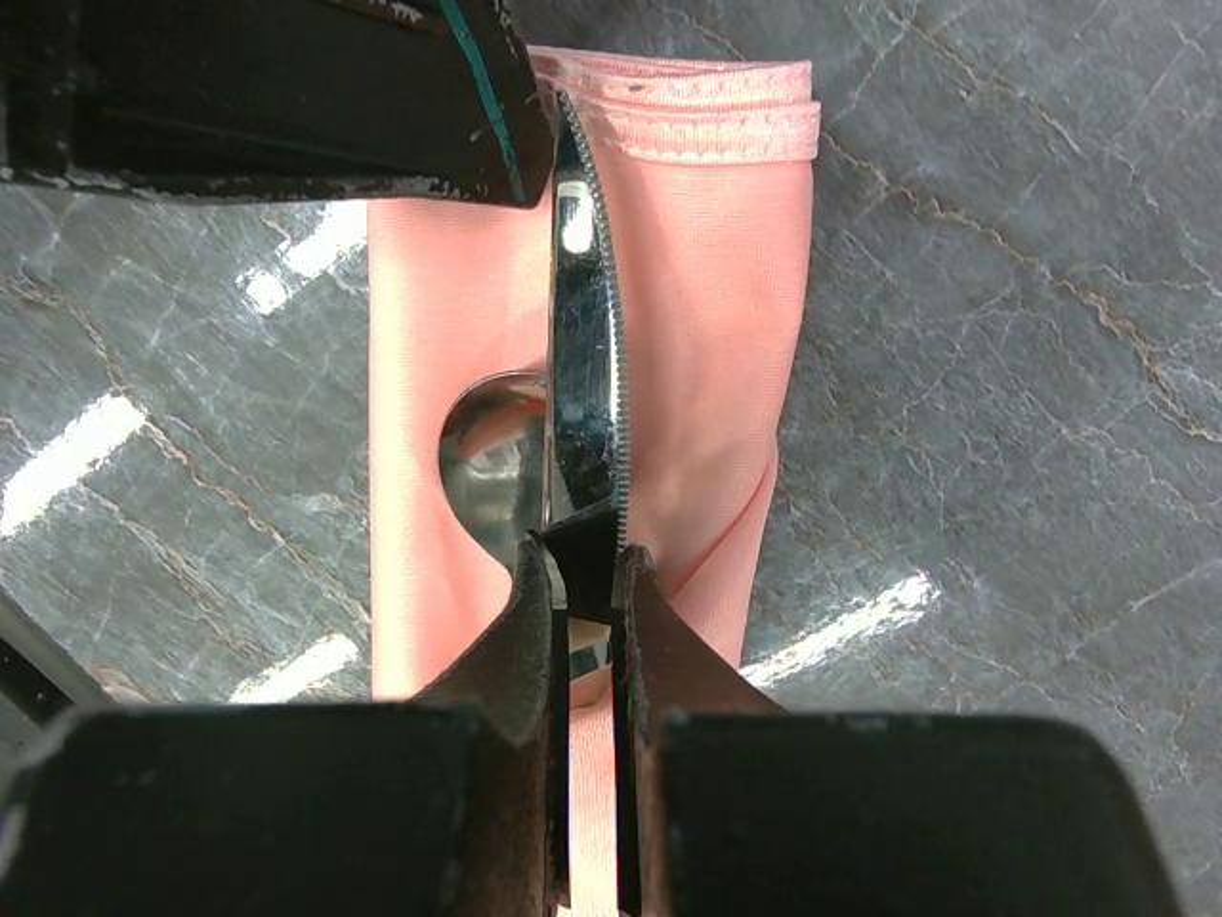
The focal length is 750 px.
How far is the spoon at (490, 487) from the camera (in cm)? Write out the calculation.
Actual size ≈ 3.4 cm
Opposite edges: (488, 552), (494, 376)
Size in pixels = sqrt((494 - 488)^2 + (552 - 376)^2) = 176 px
Depth = focal length * actual size / size in pixels = 750 * 3.4 / 176 = 14.5 cm
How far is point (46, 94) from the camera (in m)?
0.064
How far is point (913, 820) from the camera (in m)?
0.031
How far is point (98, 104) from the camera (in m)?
0.073
